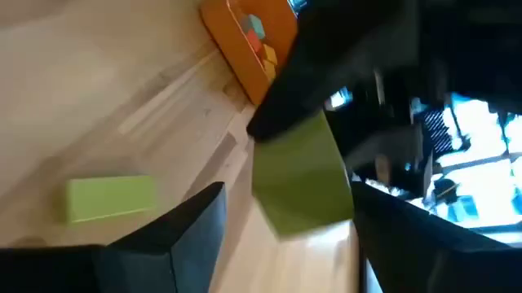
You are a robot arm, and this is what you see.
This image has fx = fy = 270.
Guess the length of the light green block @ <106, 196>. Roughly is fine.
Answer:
It comes to about 0.06 m.
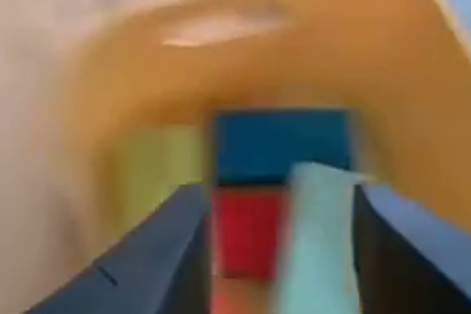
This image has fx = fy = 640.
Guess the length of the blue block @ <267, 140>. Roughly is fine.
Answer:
It comes to about 0.06 m.
